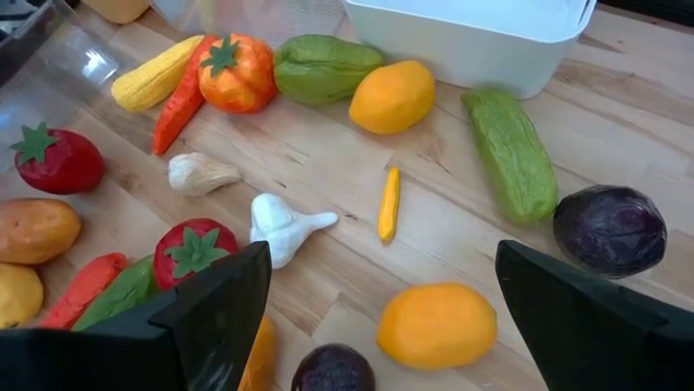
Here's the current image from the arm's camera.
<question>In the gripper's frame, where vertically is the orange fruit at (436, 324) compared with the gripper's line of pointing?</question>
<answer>Down: 10 cm</answer>
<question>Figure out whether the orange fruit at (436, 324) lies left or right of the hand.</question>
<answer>Right</answer>
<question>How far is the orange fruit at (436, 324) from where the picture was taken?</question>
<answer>Approximately 22 cm</answer>
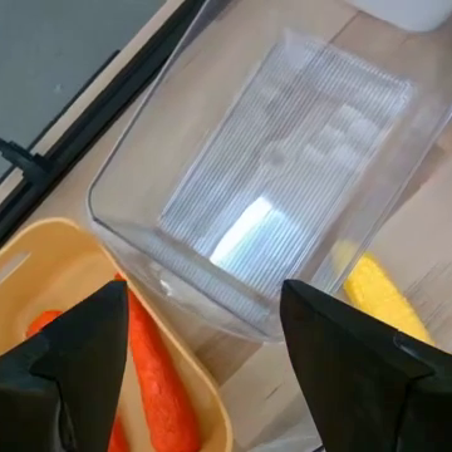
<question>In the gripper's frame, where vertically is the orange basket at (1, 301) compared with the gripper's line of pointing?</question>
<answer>Down: 11 cm</answer>
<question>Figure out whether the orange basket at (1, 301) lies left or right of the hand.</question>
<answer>Left</answer>
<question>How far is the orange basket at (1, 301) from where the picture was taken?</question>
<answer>Approximately 33 cm</answer>
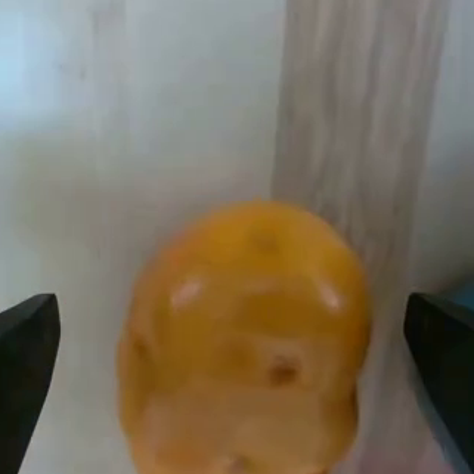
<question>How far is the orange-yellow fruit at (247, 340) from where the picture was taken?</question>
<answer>Approximately 10 cm</answer>
